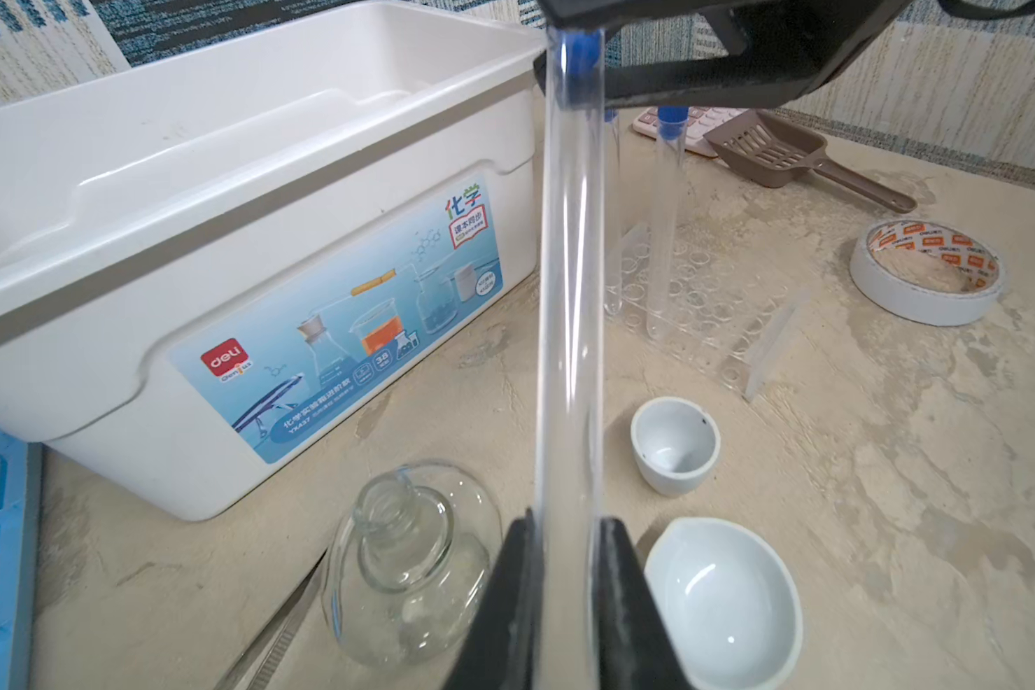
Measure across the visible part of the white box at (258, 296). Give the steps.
Physical span ≈ 27.4 cm
Opposite edges: (187, 53), (303, 448)
Apparent span = √((303 - 187)² + (448 - 53)²) = 412 px
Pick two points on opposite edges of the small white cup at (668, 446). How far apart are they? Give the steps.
Physical span ≈ 4.7 cm
Opposite edges: (642, 474), (704, 411)
Apparent span = √((704 - 642)² + (474 - 411)²) = 88 px
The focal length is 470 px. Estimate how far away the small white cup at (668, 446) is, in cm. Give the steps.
Distance = focal length × physical span / apparent span = 470 × 4.7 / 88 = 25.1 cm
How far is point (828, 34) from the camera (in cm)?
12.8
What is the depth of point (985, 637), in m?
0.20
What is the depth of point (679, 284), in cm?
37.7
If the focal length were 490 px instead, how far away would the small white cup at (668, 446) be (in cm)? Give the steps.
Distance = focal length × physical span / apparent span = 490 × 4.7 / 88 = 26.2 cm
